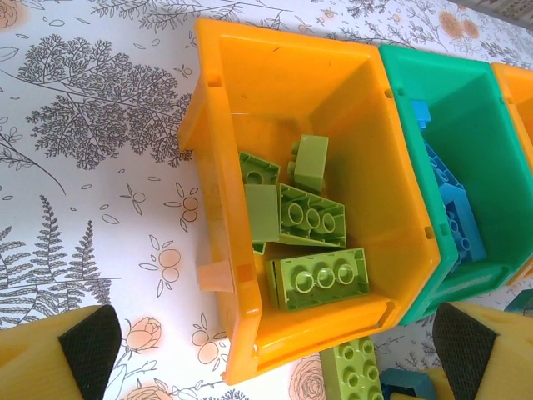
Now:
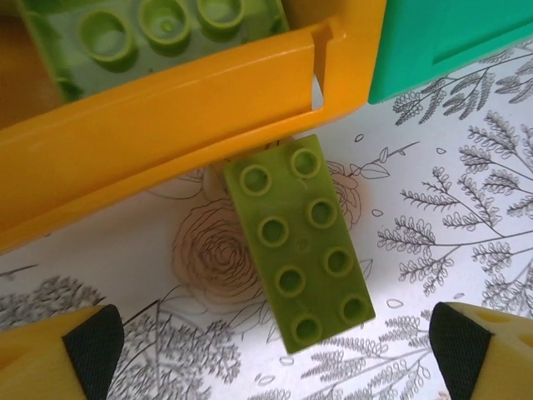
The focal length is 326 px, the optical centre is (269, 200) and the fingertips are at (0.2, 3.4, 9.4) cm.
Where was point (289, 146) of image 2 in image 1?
[362, 338]
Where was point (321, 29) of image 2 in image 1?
[390, 303]
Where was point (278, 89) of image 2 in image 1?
[369, 320]
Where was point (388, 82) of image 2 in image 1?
[406, 320]
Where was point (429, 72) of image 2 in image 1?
[421, 316]
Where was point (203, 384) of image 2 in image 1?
out of view
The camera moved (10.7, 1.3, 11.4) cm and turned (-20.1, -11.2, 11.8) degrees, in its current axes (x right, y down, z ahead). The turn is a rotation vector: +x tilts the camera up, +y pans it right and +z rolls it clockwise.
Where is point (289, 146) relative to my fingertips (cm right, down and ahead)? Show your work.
In image 1: (362, 338)
Lens distortion: small
Without the rotation = (362, 338) rotated by (20.1, 11.2, -11.8) degrees = (442, 194)
Disparity in x = 442 - 289 = 153 px
Pixels from centre = 442 - 269 = 173 px
Depth = (focal length × move right - pixels from centre × move ahead) / disparity = (326 × 10.7 - 173 × 11.4) / 153 = (3488.2 - 1972.2) / 153 = 1516 / 153 = 9.9 cm
Right of the camera = (x - centre x) × depth / focal length = (289 - 269) × 9.9 / 326 = 0.6 cm
Down from the camera = (y - centre y) × depth / focal length = (146 - 200) × 9.9 / 326 = -1.6 cm
Offset = (right, down, depth) - fingertips = (0.6, -1.6, 9.9) - (0.2, 3.4, 9.4) = (0.4, -5.0, 0.5) cm
Between the fingers? no
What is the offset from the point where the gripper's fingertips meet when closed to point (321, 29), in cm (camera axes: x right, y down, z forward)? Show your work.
In image 1: (390, 303)
Lens distortion: small
Without the rotation = (390, 303) rotated by (20.1, 11.2, -11.8) degrees = (472, 155)
Disparity in x = 472 - 321 = 151 px
Pixels from centre = 472 - 269 = 203 px
Depth = (focal length × move right - pixels from centre × move ahead) / disparity = (326 × 10.7 - 203 × 11.4) / 151 = (3488.2 - 2314.2) / 151 = 1174 / 151 = 7.8 cm
Right of the camera = (x - centre x) × depth / focal length = (321 - 269) × 7.8 / 326 = 1.2 cm
Down from the camera = (y - centre y) × depth / focal length = (29 - 200) × 7.8 / 326 = -4.1 cm
Offset = (right, down, depth) - fingertips = (1.2, -4.1, 7.8) - (0.2, 3.4, 9.4) = (1.0, -7.5, -1.6) cm
Between the fingers? no
